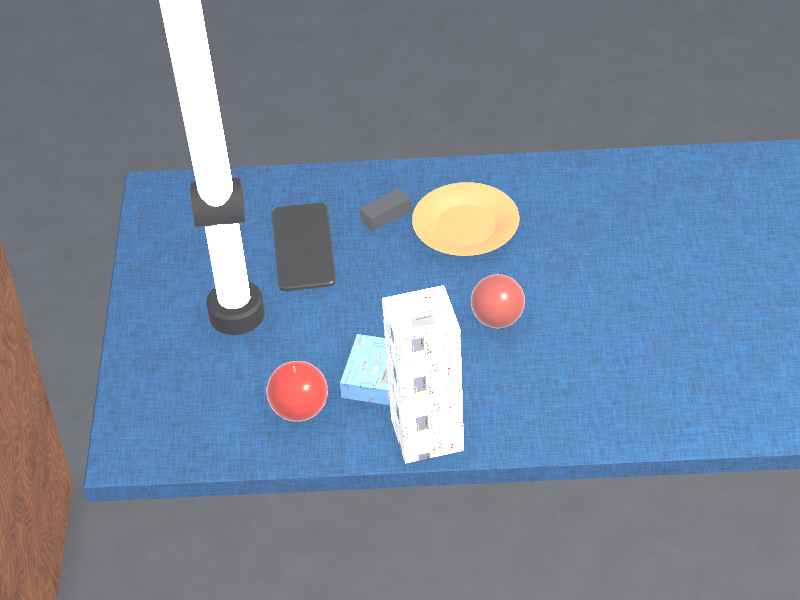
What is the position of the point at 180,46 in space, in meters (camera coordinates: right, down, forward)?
(-0.227, -0.263, 1.753)

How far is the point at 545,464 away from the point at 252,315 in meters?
0.42

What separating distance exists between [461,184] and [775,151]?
0.43 meters

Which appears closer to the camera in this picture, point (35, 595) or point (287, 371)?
point (287, 371)

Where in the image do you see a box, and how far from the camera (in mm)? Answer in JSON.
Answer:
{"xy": [366, 371], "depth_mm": 2020}

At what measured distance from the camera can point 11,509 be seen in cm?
242.7

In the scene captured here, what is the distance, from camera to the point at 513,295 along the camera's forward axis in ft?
6.75

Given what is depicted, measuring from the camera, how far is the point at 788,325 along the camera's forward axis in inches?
81.86

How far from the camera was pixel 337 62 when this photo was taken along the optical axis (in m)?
3.61

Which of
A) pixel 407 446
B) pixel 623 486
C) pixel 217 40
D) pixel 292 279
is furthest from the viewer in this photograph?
pixel 217 40

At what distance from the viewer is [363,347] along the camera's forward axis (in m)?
2.05

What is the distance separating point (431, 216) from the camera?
7.325ft

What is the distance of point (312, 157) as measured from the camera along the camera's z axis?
11.141 feet

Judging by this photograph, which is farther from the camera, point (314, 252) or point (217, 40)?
point (217, 40)

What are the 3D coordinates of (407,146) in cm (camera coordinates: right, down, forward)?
(1.5, -30.9, 340.6)

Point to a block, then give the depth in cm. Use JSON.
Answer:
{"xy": [385, 209], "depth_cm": 222.4}

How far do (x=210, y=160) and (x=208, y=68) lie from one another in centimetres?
13.8

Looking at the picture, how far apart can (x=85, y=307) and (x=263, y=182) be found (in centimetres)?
93.1

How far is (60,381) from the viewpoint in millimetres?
3007
